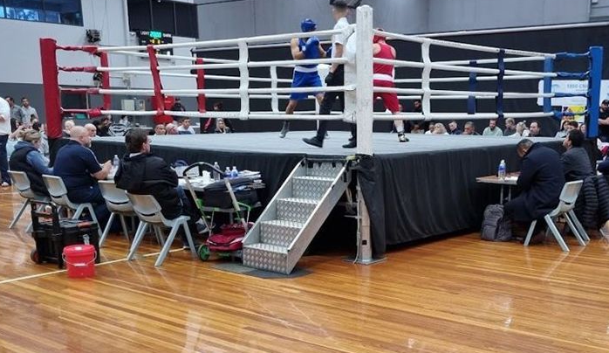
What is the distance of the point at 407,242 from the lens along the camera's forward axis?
18.4ft

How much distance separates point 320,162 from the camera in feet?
16.5

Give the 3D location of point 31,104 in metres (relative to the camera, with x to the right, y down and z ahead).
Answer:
(-7.13, -1.88, 15.94)

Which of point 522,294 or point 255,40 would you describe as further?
point 255,40

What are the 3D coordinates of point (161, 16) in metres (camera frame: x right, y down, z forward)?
(-4.51, -5.06, 19.25)

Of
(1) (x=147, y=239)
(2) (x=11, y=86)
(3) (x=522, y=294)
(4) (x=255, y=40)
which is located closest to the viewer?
(3) (x=522, y=294)

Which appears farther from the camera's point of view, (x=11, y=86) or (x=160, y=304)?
(x=11, y=86)

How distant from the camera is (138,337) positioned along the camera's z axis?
3305 mm

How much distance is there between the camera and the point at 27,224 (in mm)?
6888

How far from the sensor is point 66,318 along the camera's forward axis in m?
3.64

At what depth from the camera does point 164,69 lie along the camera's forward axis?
6.68 metres

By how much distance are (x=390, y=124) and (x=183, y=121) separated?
4.58m

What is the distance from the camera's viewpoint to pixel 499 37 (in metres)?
12.1

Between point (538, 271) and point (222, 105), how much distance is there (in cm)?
1157

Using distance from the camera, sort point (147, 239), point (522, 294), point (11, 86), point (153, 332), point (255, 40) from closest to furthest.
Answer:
1. point (153, 332)
2. point (522, 294)
3. point (255, 40)
4. point (147, 239)
5. point (11, 86)

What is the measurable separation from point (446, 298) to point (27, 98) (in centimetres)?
1471

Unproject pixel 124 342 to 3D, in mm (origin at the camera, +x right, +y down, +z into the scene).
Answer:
(-962, 883, 3245)

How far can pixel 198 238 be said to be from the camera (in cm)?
594

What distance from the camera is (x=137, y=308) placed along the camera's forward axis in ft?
12.5

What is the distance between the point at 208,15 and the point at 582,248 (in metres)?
18.4

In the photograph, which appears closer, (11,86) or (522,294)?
(522,294)

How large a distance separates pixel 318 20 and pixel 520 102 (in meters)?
9.68

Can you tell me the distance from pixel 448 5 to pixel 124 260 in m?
17.6
